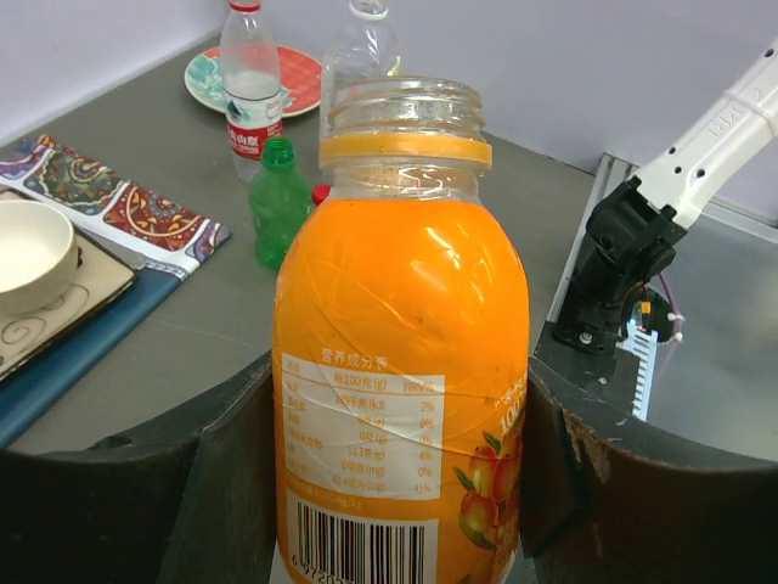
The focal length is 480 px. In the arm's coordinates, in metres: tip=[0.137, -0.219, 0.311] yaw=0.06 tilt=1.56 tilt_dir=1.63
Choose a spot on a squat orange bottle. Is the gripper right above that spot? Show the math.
Squat orange bottle: at (401, 330)
Spot straight below the gripper: (398, 353)
Error right in the image ≈ -0.007 m
Error up in the image ≈ -0.030 m (measured in the arm's xy plane; from this camera angle, the point appears above the landing spot)
Image right, in the arm's axes = (cos(yaw), sin(yaw)) = (cos(0.06), sin(0.06)) = (0.998, 0.060)
Image up, in the arm's axes = (-sin(yaw), cos(yaw)) = (-0.060, 0.998)
Move = error right × image right + error up × image up = -0.007 × (0.998, 0.060) + (-0.030) × (-0.060, 0.998) = (-0.005, -0.030) m
Goal = tip + move = (0.137, -0.219) + (-0.005, -0.030) = (0.132, -0.249) m
Distance to move = √((-0.005)² + (-0.030)²) = 0.030 m
Lined up (within 0.02 m)? 0.030 ≥ 0.02, so no
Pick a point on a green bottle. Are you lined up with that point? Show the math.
Green bottle: at (281, 201)
Spot straight below the gripper: (398, 353)
Error right in the image ≈ -0.091 m
Error up in the image ≈ 0.276 m
Image right, in the arm's axes = (cos(yaw), sin(yaw)) = (cos(0.06), sin(0.06)) = (0.998, 0.060)
Image up, in the arm's axes = (-sin(yaw), cos(yaw)) = (-0.060, 0.998)
Move = error right × image right + error up × image up = -0.091 × (0.998, 0.060) + 0.276 × (-0.060, 0.998) = (-0.107, 0.270) m
Goal = tip + move = (0.137, -0.219) + (-0.107, 0.270) = (0.030, 0.051) m
Distance to move = √((-0.107)² + 0.270²) = 0.290 m
Lined up (within 0.02 m)? 0.290 ≥ 0.02, so no
